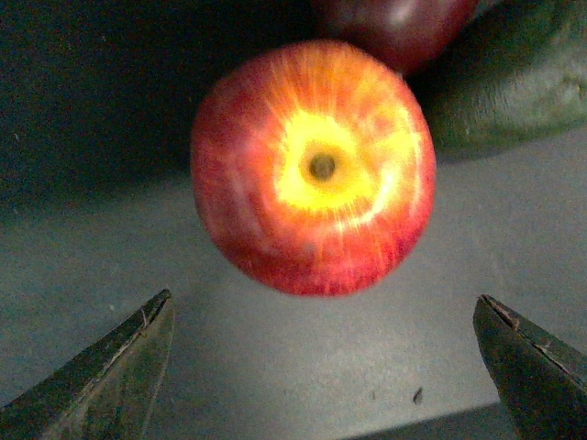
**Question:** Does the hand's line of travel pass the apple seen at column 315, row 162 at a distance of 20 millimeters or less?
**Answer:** no

